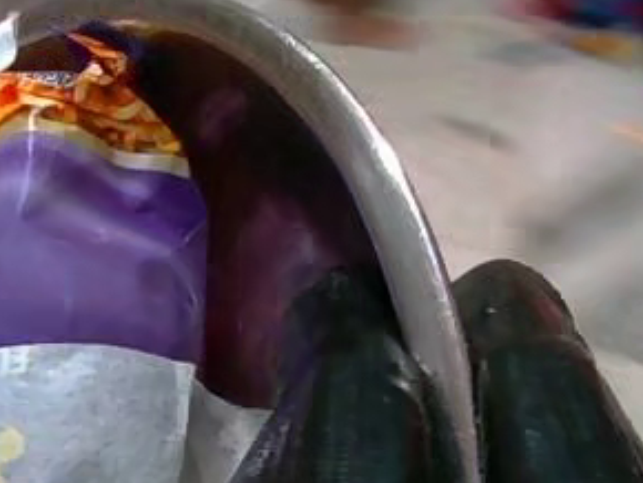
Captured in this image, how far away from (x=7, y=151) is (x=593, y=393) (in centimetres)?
8.9

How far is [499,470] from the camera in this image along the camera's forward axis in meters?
0.064

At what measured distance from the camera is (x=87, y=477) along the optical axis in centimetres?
9.7

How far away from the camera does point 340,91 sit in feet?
0.295

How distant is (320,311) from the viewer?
7.7 cm

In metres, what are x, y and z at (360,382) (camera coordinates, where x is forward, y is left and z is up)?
(0.067, -0.003, -0.011)

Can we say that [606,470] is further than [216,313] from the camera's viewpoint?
No

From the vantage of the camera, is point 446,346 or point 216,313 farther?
point 216,313

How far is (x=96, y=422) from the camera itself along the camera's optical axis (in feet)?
0.331

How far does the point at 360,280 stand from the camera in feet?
0.278

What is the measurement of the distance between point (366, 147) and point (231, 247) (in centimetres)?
3.7

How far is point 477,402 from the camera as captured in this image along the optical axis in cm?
7.0

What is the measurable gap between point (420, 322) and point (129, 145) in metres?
0.063

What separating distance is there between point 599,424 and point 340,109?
40 millimetres

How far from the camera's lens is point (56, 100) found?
0.128 metres

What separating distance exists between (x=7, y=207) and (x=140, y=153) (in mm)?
19

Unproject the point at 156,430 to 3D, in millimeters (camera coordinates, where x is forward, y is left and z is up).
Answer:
(102, 18, -21)

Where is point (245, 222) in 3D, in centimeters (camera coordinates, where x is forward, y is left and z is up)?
(11.6, 1.0, 0.2)

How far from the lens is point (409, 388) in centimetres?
6.8

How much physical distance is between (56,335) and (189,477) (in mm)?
23
